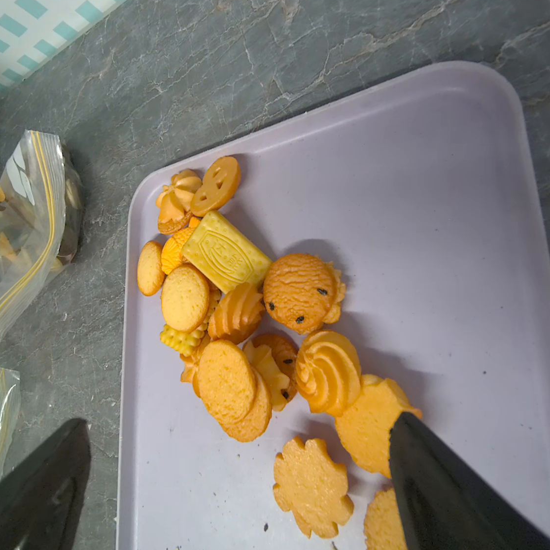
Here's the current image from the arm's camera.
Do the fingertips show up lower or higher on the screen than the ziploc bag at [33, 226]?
lower
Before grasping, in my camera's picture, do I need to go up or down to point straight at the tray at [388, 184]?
up
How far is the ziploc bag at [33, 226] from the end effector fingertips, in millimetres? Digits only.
299
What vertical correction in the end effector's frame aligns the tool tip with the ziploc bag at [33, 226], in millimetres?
down by 29
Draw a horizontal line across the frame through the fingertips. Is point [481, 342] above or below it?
above
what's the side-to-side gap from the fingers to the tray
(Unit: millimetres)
right by 84
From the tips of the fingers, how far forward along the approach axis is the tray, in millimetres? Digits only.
119
